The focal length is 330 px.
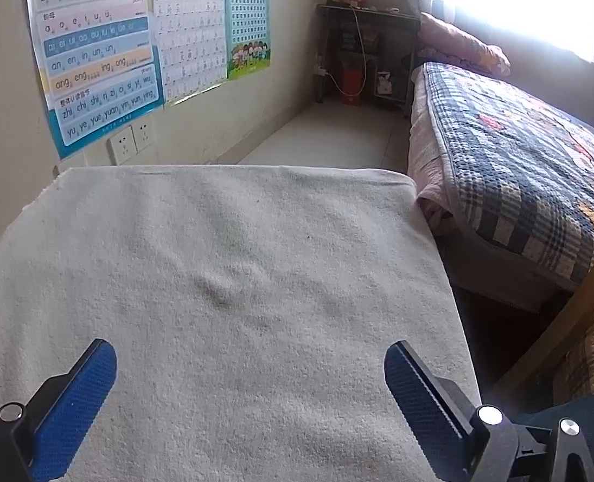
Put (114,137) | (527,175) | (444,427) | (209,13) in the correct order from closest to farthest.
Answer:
(444,427), (527,175), (114,137), (209,13)

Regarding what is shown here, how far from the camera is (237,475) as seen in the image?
0.540 feet

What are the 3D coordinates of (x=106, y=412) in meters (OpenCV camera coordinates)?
(-0.129, 0.121, 0.181)

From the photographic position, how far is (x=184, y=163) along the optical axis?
42.51 inches

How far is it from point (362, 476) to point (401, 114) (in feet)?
7.76

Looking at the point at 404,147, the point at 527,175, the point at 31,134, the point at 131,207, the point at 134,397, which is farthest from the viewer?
the point at 404,147

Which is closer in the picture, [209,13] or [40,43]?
[40,43]

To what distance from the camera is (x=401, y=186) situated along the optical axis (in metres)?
0.43

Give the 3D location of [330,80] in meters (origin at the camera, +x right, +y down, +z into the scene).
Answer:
(0.268, -1.132, 2.166)

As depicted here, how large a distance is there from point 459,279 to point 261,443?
0.38 m

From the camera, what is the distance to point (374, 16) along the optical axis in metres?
1.87

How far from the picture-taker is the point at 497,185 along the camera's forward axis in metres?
0.37

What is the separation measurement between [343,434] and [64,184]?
487mm

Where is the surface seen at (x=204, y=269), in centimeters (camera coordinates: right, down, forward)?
(-8.5, 2.6, 29.9)

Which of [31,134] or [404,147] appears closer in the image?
[31,134]

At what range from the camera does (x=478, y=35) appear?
180.5 cm

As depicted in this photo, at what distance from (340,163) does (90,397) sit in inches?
58.86

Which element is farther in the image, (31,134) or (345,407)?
(31,134)

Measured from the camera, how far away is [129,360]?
0.22 metres

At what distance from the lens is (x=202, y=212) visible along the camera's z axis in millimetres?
369

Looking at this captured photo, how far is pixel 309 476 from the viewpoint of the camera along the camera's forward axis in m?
0.17

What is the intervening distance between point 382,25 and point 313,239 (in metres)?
2.35

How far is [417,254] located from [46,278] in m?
0.39
